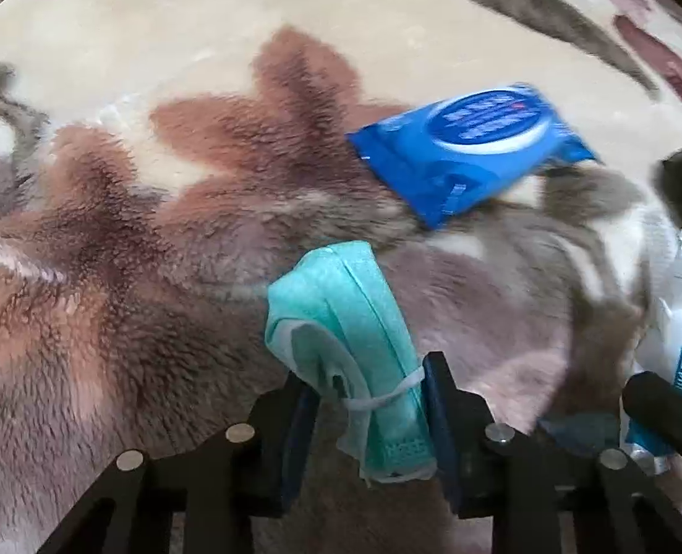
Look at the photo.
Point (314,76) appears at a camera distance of 7.5in.
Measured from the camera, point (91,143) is 6.0in away.
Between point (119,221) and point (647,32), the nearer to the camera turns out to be point (119,221).
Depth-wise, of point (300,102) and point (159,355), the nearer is point (159,355).
